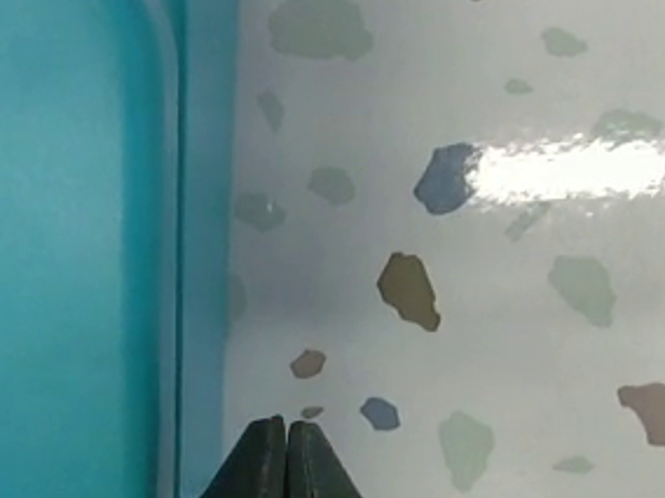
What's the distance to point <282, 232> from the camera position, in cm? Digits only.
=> 19.6
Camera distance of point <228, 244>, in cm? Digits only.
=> 19.6
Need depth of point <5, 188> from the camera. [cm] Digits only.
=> 12.0
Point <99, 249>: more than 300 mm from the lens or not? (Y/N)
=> N
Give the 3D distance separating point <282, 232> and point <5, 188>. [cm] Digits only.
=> 8.3
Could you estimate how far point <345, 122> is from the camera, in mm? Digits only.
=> 188
